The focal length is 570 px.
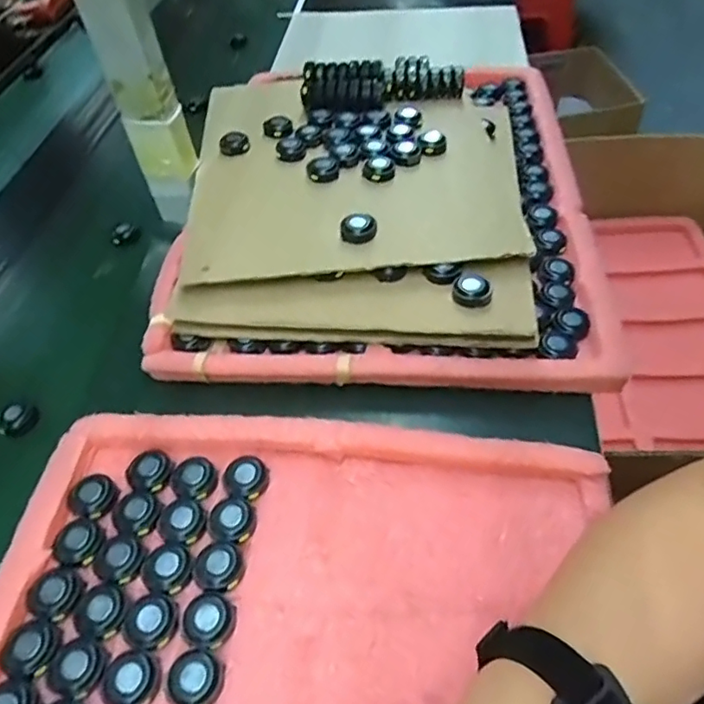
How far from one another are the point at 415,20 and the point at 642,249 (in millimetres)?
531

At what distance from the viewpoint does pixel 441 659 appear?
31.9 cm

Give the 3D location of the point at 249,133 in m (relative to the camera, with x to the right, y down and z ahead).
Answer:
(-0.109, -0.232, 0.605)

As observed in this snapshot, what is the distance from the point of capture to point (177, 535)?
1.190 feet

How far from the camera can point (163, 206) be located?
1.886 ft

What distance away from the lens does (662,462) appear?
510 millimetres

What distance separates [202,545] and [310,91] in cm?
48.6

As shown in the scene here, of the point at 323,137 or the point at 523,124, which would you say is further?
the point at 523,124

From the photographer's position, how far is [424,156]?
56.3cm

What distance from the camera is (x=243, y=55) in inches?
37.22

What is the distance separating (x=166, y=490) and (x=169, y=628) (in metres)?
0.091

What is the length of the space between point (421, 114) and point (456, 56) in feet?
1.530

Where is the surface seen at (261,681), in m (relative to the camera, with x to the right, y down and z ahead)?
(-0.051, 0.185, 0.318)

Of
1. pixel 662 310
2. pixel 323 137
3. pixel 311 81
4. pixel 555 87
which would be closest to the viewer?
pixel 323 137

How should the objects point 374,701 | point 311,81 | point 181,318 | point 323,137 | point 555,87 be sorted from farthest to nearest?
point 555,87, point 311,81, point 323,137, point 181,318, point 374,701

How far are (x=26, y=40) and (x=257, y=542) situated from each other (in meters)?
1.146

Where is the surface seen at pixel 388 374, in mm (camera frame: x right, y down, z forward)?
(28, 18, 439)

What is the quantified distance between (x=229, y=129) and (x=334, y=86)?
0.409ft

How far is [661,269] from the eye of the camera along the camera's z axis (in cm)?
87.1

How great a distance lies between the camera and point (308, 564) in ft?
1.175

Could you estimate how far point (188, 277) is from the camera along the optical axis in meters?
0.473

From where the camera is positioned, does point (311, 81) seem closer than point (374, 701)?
No

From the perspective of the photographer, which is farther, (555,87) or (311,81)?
(555,87)
